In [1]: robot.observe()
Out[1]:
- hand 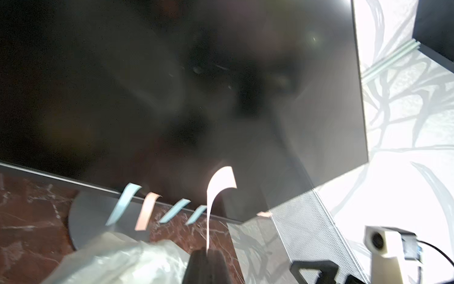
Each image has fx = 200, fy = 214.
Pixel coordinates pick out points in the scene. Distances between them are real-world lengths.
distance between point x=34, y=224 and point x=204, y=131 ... 35.6 cm
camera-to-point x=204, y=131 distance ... 25.2 cm
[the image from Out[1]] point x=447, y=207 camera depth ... 66.3 cm
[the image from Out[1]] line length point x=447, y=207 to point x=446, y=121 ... 25.7 cm
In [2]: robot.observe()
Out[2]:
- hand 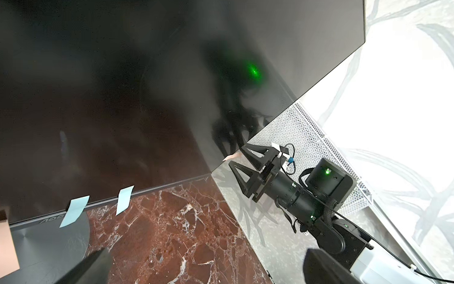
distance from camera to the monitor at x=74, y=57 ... 9.6 cm
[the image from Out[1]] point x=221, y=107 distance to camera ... 23.0 cm
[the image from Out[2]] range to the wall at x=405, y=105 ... 55.6 cm
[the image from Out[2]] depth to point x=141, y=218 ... 48.4 cm
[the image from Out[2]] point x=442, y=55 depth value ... 52.1 cm
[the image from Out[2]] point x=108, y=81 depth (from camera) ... 12.0 cm
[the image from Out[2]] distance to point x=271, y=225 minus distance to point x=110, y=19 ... 65.5 cm
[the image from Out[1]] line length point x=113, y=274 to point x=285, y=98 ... 24.1 cm
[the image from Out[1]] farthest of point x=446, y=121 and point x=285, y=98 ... Point x=446, y=121
